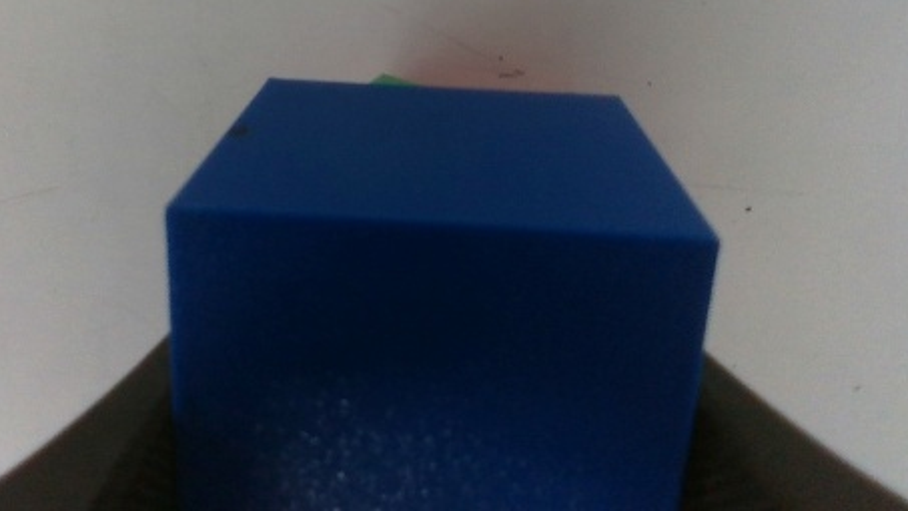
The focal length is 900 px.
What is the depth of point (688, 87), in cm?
21.6
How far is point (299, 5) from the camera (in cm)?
22.4
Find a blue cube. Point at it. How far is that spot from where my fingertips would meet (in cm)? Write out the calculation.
Where the fingertips would meet: pixel (411, 399), depth ≈ 11.9 cm
Blue cube: pixel (441, 271), depth ≈ 8.1 cm
Ahead = object depth − fingertip depth = 8.1 − 11.9 = -3.8 cm
Right of the fingertips ≈ 0.0 cm
Down from the fingertips ≈ -2.2 cm
Straight-line distance = √(ahead² + right² + down²) = √((-3.8)² + 0.0² + (-2.2)²) = 4.4 cm
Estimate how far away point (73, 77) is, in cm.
23.4
